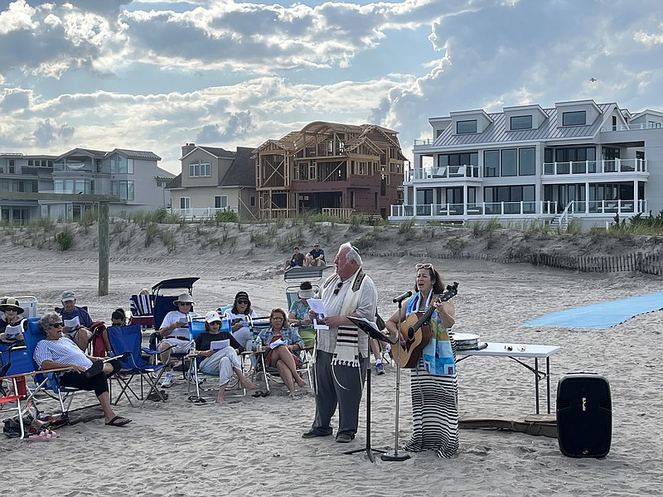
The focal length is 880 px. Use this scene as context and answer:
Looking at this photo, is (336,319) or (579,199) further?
(579,199)

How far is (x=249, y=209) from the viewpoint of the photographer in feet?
198

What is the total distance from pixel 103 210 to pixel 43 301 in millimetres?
2528

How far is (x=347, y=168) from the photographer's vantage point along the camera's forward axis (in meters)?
53.8

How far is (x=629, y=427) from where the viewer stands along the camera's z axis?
298 inches

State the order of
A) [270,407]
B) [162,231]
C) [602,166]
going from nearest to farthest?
[270,407]
[162,231]
[602,166]

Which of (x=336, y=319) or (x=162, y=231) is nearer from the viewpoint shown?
(x=336, y=319)

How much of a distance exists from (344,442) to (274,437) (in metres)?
0.67

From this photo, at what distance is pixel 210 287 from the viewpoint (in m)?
22.9

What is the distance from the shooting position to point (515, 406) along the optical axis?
848 cm

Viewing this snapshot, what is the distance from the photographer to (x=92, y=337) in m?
9.78

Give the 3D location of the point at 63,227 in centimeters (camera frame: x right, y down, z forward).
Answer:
(-1093, -86, 3572)

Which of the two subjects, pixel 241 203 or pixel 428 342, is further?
pixel 241 203

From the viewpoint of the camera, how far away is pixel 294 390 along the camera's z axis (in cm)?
930

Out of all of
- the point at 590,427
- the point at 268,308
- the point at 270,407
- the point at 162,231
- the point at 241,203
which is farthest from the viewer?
the point at 241,203

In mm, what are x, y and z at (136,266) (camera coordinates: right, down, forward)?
(-6723, 614, 30172)

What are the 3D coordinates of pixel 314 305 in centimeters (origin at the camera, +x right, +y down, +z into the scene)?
(-13, 44, 686)

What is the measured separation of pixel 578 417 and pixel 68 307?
6.72m

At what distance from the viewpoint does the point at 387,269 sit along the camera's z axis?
86.8 ft

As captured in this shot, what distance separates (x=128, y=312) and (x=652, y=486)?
28.9 ft

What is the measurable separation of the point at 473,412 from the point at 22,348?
13.7ft

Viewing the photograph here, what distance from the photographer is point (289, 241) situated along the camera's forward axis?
3064cm

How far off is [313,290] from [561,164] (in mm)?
36339
